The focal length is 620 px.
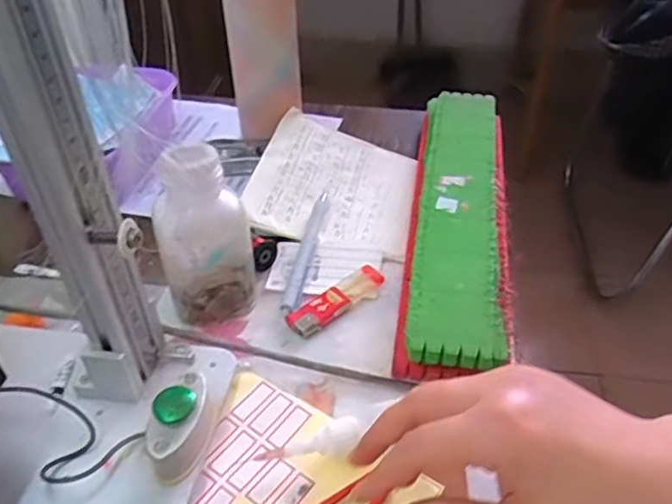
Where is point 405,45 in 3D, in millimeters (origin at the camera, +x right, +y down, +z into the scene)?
(208, -624, 1851)

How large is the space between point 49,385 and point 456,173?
346 mm

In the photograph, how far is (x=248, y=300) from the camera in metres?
0.459

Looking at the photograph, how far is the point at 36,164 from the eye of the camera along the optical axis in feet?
0.926

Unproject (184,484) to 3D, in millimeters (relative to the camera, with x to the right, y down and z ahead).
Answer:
(-83, 128, 343)

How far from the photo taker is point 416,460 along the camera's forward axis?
0.281 meters

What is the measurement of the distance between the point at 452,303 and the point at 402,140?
271 millimetres

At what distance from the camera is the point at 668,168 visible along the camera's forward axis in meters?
1.198

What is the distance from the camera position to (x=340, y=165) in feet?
1.899

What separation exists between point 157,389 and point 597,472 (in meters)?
0.262

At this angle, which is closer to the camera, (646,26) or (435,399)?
(435,399)

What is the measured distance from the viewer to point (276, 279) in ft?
1.607

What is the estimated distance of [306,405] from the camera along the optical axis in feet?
1.300

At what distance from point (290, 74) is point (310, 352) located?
0.904 ft

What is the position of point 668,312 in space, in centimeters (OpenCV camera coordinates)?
(71.4, 13.0, 130.0)

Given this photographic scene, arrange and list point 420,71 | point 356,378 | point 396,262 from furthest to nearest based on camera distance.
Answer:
point 420,71 → point 396,262 → point 356,378

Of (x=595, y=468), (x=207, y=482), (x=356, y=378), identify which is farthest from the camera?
(x=356, y=378)

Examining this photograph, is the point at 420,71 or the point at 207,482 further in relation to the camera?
the point at 420,71

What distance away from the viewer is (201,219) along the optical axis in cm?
41.2

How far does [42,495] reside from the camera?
0.346m

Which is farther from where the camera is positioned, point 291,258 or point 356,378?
point 291,258

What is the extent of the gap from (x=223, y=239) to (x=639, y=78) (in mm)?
895

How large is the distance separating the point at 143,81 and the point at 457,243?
36.8 centimetres
